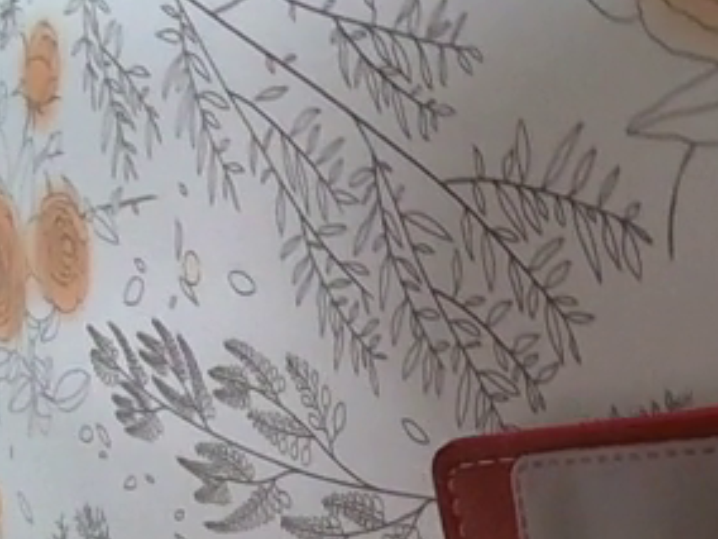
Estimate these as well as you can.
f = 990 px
[request] Is pixel [653, 178] more than 0.2 metres from where the picture was taken? (yes/no)
[reply] No.
[request] Pixel [8, 256] — depth? I need it in m. Reply in plain English.
[reply] Approximately 0.253 metres.
[request] Need to know if pixel [476, 112] is further from the camera than pixel [21, 304]. (yes/no)
[reply] No.
[request] What's nearer the camera in this picture, pixel [463, 287] or pixel [8, 514]? Reply in plain English.
[reply] I'd say pixel [463, 287].
[request] How far does the camera sit from pixel [504, 304]? I need it in m. Reply in plain English.
[reply] 0.123 metres or so.
[request] How far is pixel [653, 178] from pixel [8, 256]? I need it in m. Reply in plain English.
[reply] They're about 0.188 metres apart.
[request] distance pixel [504, 304] and pixel [21, 304]
I need it in m. Reply in plain English.
[reply] They're about 0.161 metres apart.
